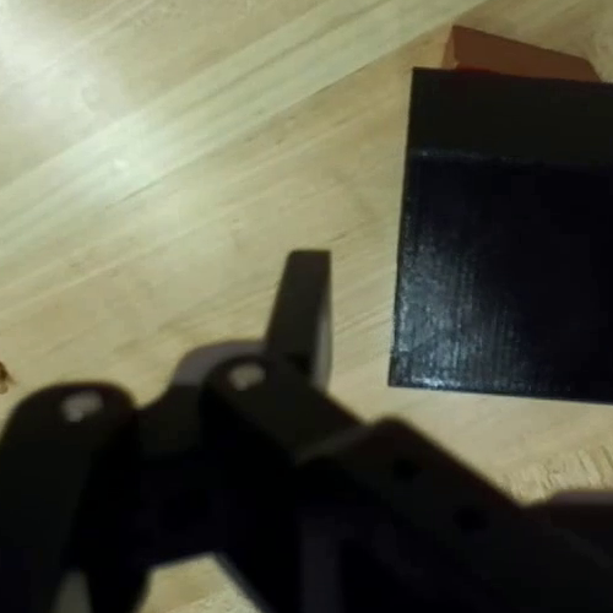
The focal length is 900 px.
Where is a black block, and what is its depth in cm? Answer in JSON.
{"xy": [546, 177], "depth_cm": 20.9}
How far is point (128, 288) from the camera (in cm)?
36.1
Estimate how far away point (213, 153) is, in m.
0.337
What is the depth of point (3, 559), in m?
0.082
